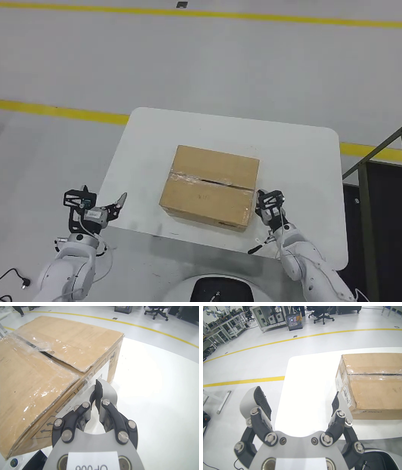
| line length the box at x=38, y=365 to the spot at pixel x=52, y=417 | 8.4 centimetres |
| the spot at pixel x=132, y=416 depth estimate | 21.4 centimetres |
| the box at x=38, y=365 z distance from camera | 11.4 centimetres |
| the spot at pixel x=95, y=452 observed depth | 4.8 centimetres |
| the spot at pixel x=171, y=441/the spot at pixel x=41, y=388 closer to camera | the spot at pixel x=41, y=388 |
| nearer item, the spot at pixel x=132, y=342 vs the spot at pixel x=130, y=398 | the spot at pixel x=130, y=398 |
